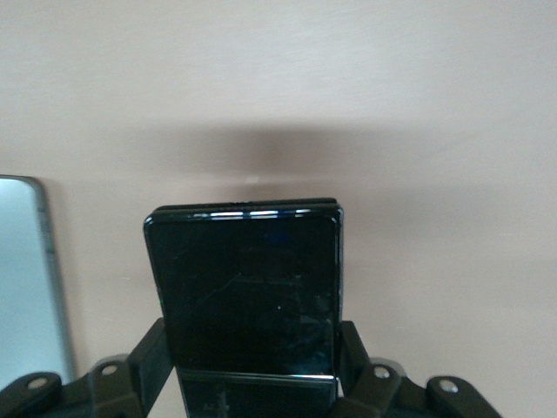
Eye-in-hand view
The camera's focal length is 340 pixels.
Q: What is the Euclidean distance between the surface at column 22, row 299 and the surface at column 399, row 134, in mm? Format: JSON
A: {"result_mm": 285}
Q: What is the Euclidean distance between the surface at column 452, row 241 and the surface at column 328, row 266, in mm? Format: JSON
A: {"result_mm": 137}
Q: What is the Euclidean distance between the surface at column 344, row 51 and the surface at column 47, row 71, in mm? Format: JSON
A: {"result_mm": 178}
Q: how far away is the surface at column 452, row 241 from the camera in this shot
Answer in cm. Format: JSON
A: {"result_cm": 22.1}
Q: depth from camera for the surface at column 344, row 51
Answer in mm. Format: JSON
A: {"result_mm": 191}
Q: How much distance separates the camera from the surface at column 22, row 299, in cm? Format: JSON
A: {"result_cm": 24.3}
